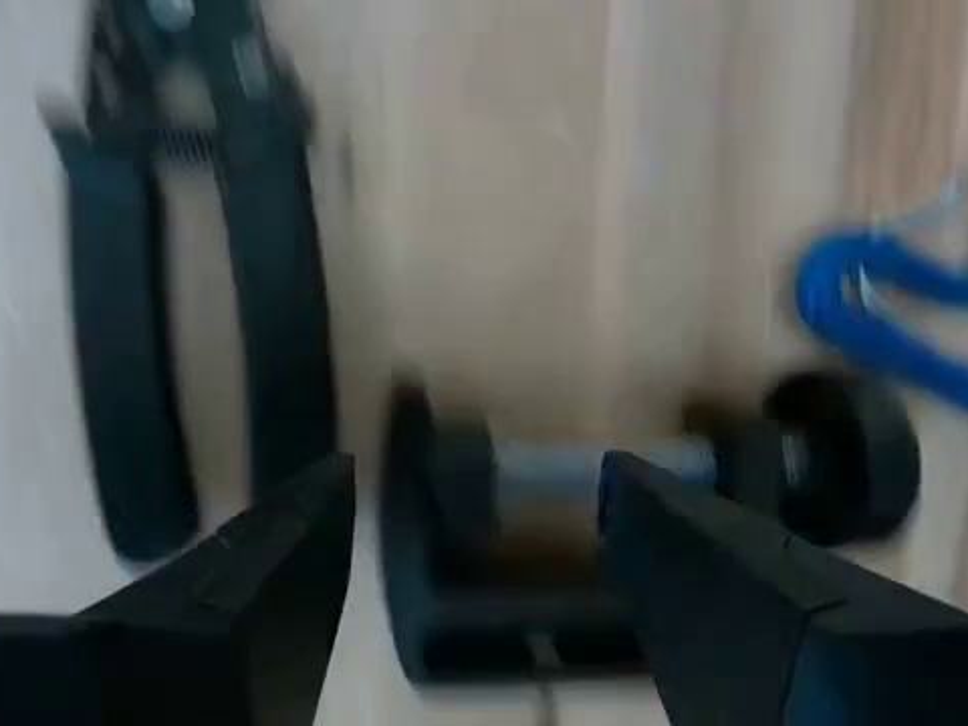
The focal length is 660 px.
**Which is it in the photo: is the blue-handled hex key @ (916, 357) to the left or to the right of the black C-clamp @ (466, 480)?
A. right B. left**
A

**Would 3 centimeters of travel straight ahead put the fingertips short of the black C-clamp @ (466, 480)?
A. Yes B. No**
B

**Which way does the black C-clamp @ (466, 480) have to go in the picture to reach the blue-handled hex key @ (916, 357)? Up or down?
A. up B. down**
A

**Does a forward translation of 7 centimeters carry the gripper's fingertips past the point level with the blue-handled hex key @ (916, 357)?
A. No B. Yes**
B

